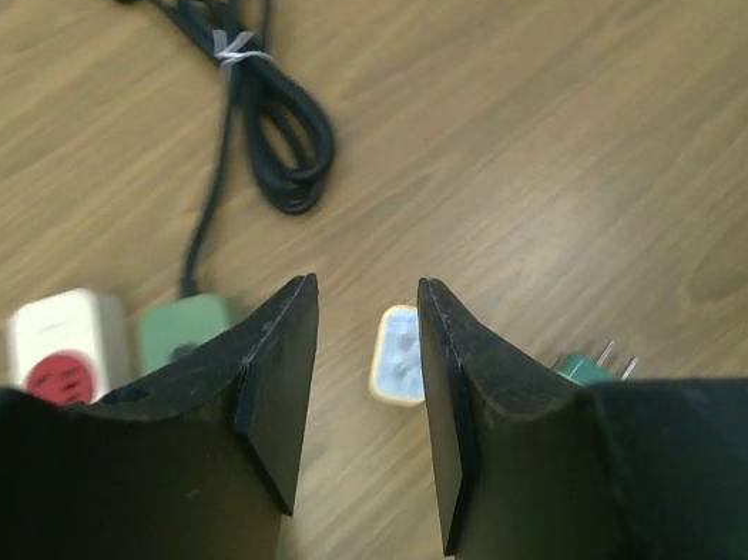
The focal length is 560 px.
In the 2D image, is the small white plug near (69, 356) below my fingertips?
Yes
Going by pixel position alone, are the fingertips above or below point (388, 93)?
Below
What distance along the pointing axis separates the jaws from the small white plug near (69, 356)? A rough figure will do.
40 mm
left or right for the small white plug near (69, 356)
Left
